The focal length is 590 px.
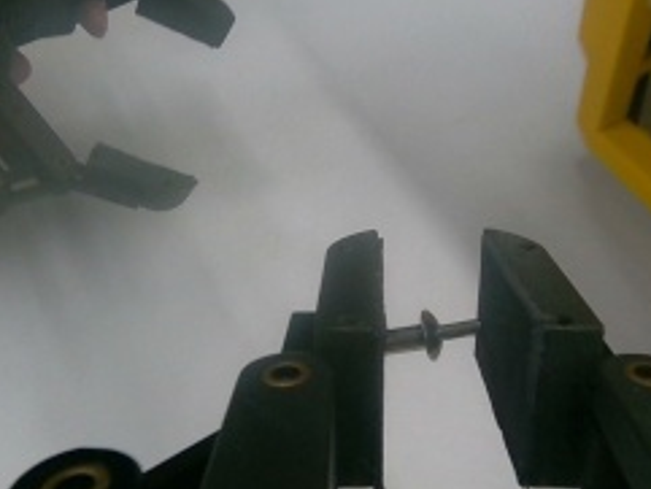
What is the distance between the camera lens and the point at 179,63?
0.367 meters

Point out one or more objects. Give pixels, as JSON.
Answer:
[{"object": "screw", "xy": [430, 333]}]

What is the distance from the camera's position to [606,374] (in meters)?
0.068

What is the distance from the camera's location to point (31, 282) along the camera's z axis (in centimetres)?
30.0

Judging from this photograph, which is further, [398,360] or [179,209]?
[179,209]

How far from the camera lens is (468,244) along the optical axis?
258 mm

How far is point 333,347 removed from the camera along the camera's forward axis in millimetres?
78

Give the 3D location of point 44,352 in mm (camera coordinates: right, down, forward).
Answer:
(-127, 49, 277)

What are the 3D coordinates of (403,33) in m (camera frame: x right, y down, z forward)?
(0.046, -0.123, 0.341)

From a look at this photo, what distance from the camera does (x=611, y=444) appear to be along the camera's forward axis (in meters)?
0.064

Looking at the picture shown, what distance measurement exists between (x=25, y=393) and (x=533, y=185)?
246 mm

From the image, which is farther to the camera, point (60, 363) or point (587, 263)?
point (60, 363)

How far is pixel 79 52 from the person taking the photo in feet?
1.285

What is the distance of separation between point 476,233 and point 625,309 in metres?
0.070

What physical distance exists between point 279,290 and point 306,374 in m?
0.197

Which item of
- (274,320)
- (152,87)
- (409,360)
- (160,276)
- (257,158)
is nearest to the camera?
(409,360)

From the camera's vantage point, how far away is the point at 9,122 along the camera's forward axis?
0.209 meters
